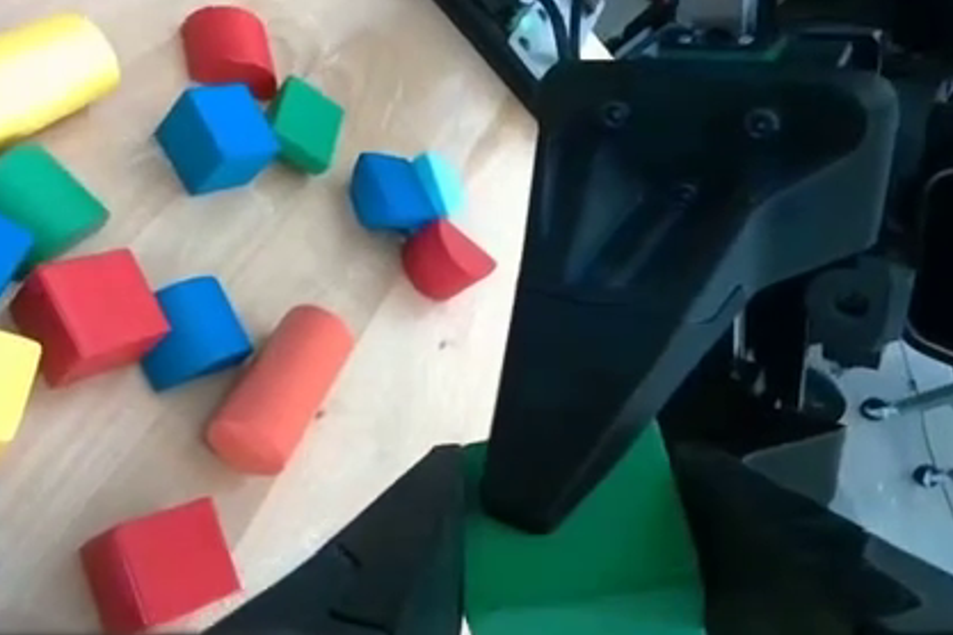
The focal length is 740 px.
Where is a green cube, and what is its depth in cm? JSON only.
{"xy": [307, 115], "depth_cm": 32.1}
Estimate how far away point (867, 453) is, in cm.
308.1
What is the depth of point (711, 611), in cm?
8.5
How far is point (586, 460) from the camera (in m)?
0.100
